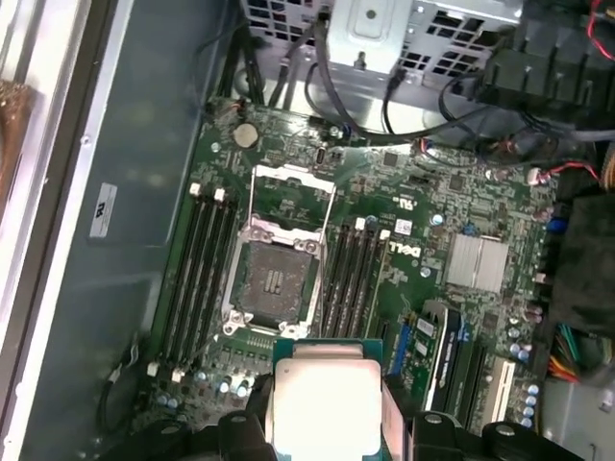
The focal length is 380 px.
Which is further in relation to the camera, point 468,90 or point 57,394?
point 468,90

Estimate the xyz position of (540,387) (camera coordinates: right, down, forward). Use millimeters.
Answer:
(191, 125, 307)

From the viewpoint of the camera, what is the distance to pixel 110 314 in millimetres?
248

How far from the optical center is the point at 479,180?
0.32 m

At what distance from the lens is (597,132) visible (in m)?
0.25

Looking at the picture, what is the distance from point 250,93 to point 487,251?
24.0 centimetres

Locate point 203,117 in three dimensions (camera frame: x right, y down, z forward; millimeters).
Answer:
(-87, -99, 323)

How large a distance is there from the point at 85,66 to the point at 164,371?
224mm

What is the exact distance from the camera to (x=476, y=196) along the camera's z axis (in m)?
0.32

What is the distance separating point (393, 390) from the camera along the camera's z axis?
0.13 meters

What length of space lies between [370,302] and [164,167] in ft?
0.63

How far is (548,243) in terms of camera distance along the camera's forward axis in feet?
1.02

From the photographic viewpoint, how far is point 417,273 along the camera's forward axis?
1.038 feet

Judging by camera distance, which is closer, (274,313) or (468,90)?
(274,313)

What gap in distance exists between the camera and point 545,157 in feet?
1.03

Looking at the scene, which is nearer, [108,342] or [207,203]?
[108,342]

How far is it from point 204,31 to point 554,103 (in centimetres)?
25.6

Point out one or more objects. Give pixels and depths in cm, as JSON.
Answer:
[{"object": "motherboard", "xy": [424, 220], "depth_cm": 31.9}]
